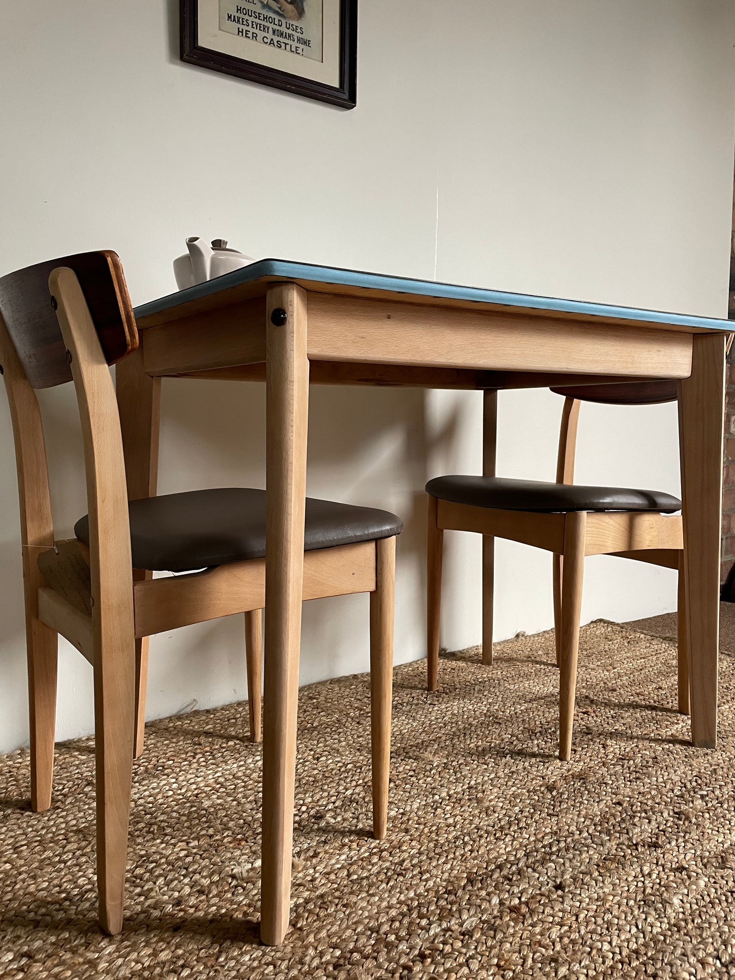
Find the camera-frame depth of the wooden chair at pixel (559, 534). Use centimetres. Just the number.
162.8
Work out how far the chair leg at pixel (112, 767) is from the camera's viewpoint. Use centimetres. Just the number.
119.0
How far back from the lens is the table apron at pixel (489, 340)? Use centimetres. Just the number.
136.3
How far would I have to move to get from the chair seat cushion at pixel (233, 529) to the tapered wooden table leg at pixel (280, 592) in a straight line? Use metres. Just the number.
0.151
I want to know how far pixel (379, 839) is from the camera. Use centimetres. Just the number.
138.3
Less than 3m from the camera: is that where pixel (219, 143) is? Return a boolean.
true
